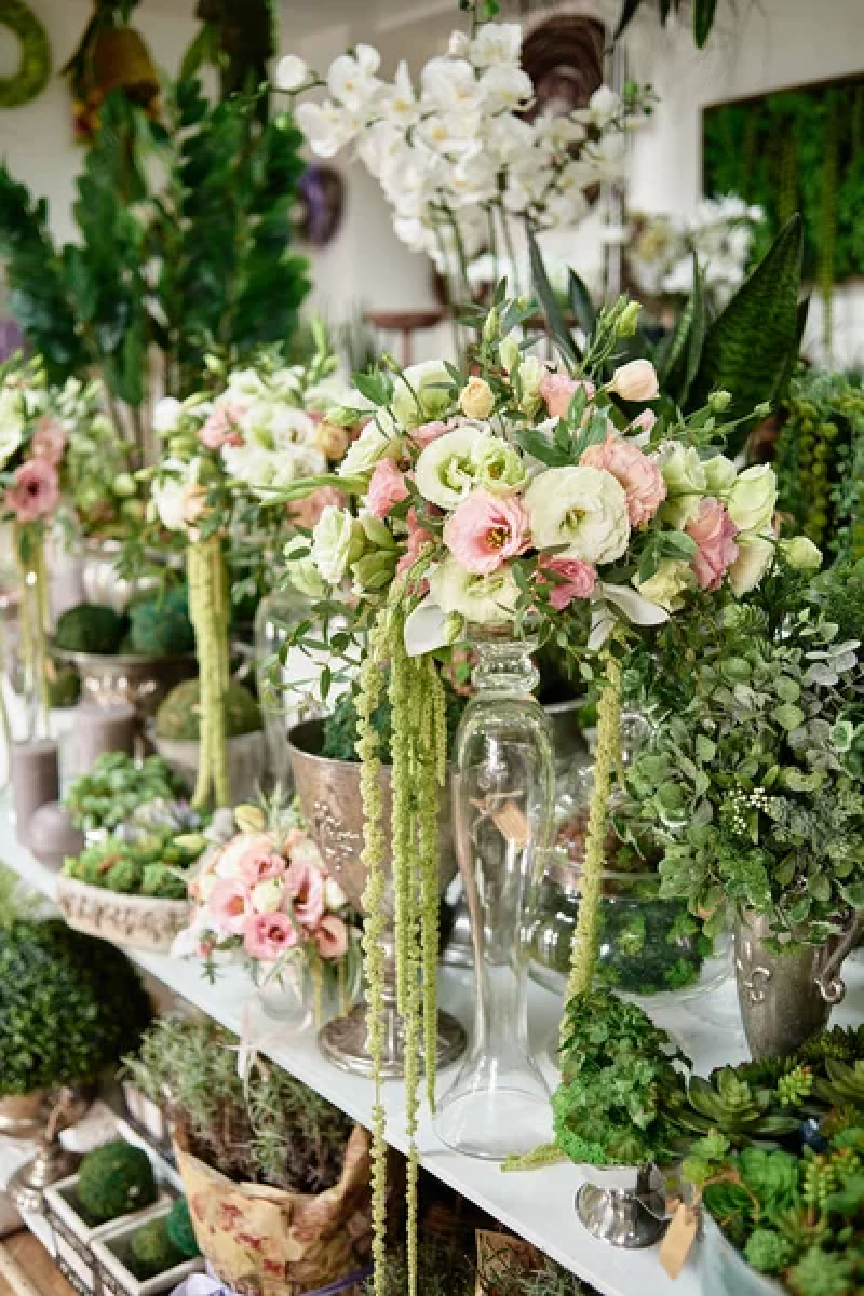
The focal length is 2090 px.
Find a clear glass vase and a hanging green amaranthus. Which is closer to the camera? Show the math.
Clear glass vase: at (502, 901), depth: about 174.8 cm
Hanging green amaranthus: at (210, 664), depth: about 227.5 cm
Compare the depths: 174.8 < 227.5
Answer: clear glass vase
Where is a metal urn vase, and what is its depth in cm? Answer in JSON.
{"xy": [344, 862], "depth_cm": 187.2}
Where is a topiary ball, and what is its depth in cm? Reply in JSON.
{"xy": [189, 713], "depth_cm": 238.9}
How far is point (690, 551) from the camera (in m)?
1.529
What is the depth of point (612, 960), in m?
1.846
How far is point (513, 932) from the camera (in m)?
1.760
